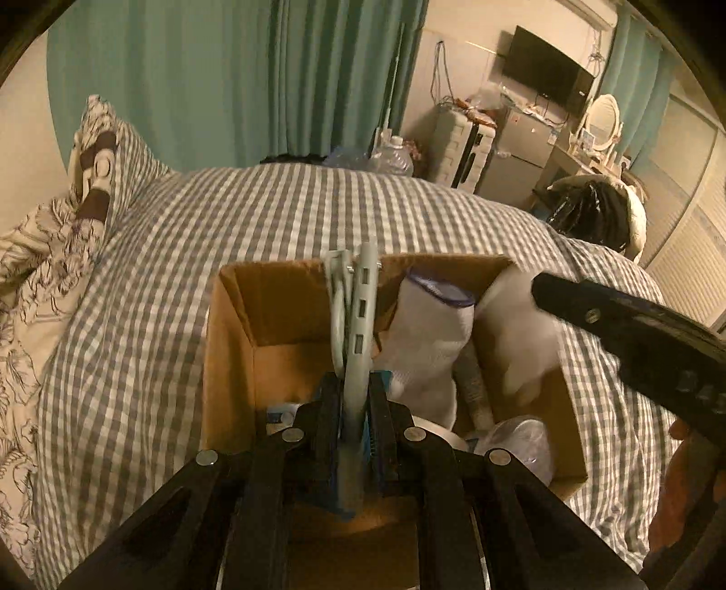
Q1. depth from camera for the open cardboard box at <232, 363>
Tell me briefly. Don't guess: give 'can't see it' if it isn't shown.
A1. Looks like 143 millimetres.

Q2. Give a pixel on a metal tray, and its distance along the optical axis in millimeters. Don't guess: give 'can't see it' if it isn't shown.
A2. can't see it

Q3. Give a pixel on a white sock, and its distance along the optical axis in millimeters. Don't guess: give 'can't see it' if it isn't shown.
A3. <427, 345>, 152 millimetres

